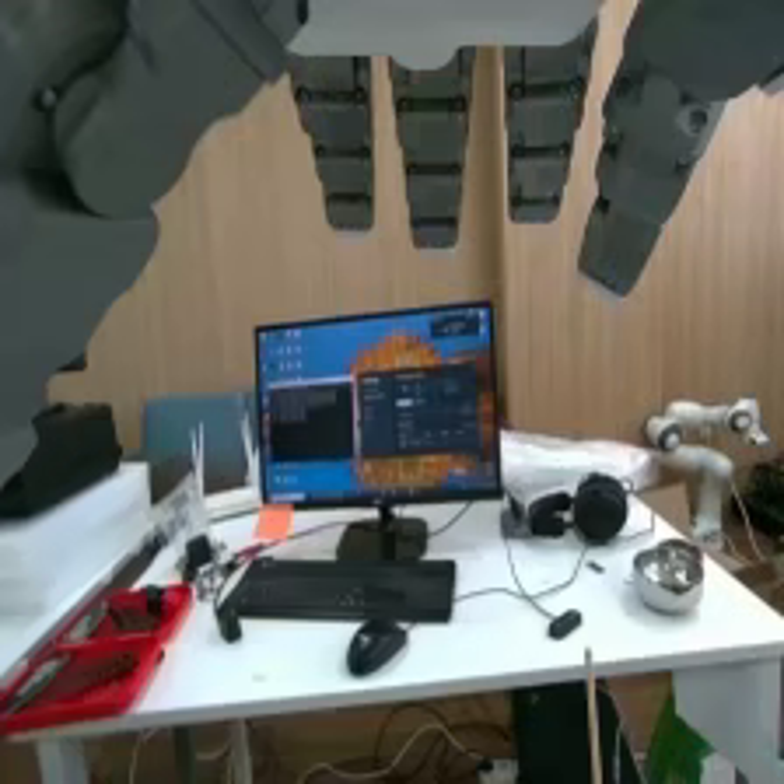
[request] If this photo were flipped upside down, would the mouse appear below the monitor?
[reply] no
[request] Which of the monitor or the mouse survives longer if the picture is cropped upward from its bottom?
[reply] the monitor
